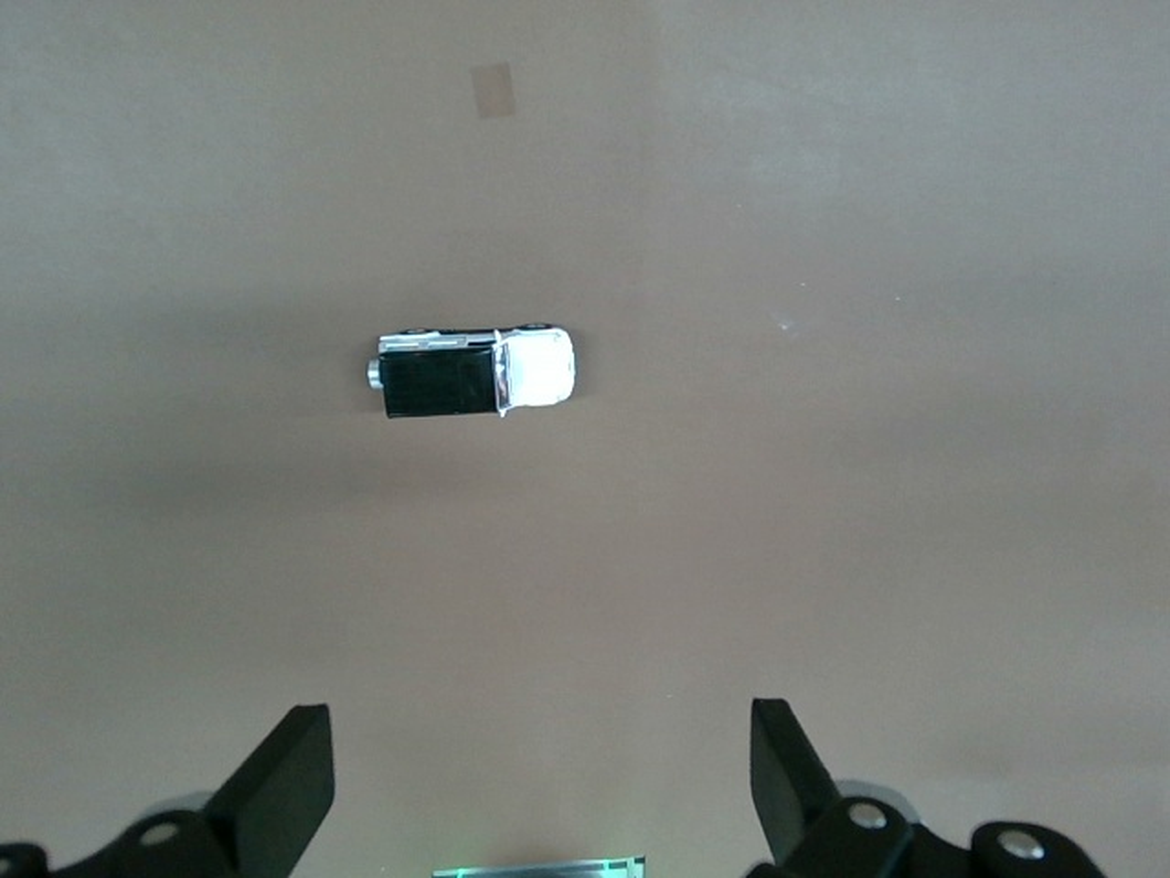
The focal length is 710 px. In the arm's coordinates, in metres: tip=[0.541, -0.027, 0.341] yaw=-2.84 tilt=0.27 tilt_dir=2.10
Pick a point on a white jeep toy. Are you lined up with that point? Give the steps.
White jeep toy: at (478, 372)
Going straight down, the gripper lands at: (542, 372)
Error right in the image: about -0.040 m
Error up in the image: about 0.005 m
Image right, in the arm's axes = (cos(yaw), sin(yaw)) = (cos(-2.84), sin(-2.84)) = (-0.955, -0.297)
Image up, in the arm's axes = (-sin(yaw), cos(yaw)) = (0.297, -0.955)
Move = error right * image right + error up * image up = -0.040 * (-0.955, -0.297) + 0.005 * (0.297, -0.955) = (0.040, 0.007) m
New position = tip + move = (0.541, -0.027) + (0.040, 0.007) = (0.581, -0.020) m
Distance to move = sqrt(0.040^2 + 0.007^2) = 0.041 m
Lined up (within 0.02 m)? 0.041 >= 0.02, so no
